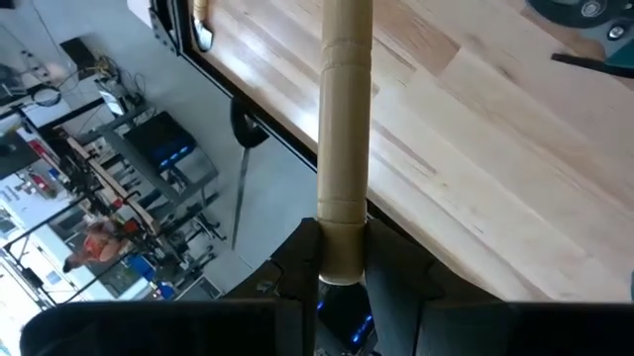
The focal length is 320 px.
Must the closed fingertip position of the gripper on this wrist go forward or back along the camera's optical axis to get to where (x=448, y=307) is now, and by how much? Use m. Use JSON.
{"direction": "back", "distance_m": 0.058}

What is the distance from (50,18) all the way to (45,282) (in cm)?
311.6

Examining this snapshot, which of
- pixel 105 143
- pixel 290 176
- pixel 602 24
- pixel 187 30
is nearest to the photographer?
pixel 602 24

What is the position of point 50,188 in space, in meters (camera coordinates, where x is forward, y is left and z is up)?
(3.402, 2.883, -0.082)

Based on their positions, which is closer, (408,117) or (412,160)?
(408,117)

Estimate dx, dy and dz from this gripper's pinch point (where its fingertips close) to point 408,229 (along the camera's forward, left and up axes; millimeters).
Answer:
(379, -127, -56)

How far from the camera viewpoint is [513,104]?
27.9 cm

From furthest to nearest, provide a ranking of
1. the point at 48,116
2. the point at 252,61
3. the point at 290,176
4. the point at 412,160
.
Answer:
1. the point at 48,116
2. the point at 290,176
3. the point at 252,61
4. the point at 412,160

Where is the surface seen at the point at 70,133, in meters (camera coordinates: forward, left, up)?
(3.508, 2.742, 0.518)

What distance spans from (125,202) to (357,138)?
352.0 cm

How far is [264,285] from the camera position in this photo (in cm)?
6.2

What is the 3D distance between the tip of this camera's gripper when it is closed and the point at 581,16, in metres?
0.229

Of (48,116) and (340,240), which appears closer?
(340,240)

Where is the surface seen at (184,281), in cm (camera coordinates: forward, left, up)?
(423.7, 177.8, -133.9)

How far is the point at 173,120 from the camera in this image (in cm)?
327.1

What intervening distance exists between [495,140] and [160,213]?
3.422m

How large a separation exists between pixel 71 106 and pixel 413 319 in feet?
15.859

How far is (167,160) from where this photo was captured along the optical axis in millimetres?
3082

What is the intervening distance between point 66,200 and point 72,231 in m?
0.349

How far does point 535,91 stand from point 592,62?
0.134 feet

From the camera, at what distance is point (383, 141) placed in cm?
41.0

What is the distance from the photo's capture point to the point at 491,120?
0.985 feet

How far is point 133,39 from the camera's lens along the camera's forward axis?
2782 millimetres

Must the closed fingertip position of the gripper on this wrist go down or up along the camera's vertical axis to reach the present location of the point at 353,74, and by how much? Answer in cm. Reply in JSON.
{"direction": "up", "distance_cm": 5.2}

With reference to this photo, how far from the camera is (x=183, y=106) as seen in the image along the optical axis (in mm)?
2984

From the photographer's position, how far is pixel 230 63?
1.711 ft

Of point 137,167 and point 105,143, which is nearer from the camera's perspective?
point 137,167
